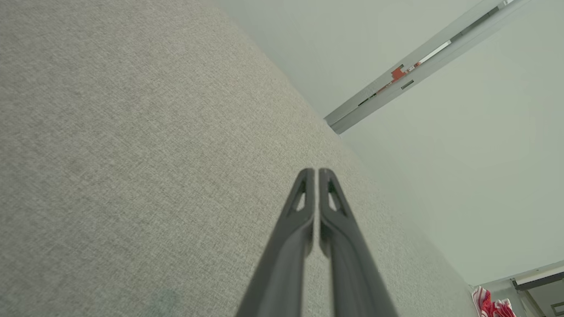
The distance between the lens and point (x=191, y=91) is 10.0 inches.
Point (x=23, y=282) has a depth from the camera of 4.9 inches.
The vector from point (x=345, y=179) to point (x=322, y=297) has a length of 7.1 inches.
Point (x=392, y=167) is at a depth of 32.6 inches.
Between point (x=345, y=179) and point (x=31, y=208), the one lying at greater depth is point (x=345, y=179).
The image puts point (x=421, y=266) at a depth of 16.2 inches.
